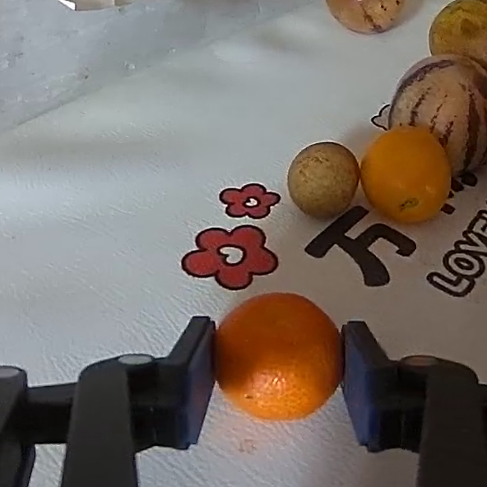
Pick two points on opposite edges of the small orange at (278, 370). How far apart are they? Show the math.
Physical size ≈ 3.2 cm
Edge pixels: (278, 292), (278, 421)
Apparent size = 421 − 292 = 129 px
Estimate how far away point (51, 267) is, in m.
0.20
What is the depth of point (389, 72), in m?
0.32
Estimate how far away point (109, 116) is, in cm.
27.3
